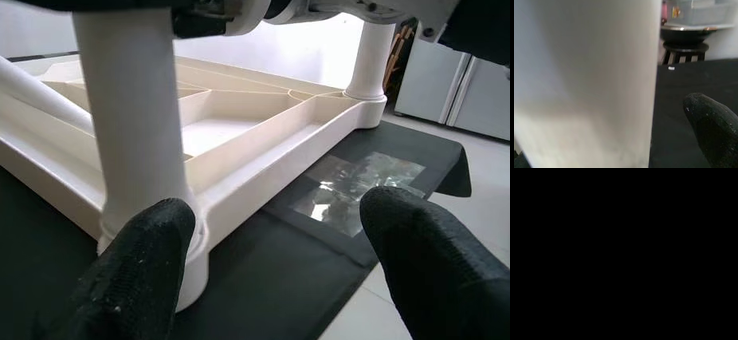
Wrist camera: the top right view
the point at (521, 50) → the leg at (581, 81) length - 1.6 cm.
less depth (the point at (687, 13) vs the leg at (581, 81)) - The leg at (581, 81).
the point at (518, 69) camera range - 3.8 cm.
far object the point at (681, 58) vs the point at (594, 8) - The point at (681, 58).
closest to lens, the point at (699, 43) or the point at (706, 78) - The point at (706, 78).
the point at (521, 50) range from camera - 3.6 cm.
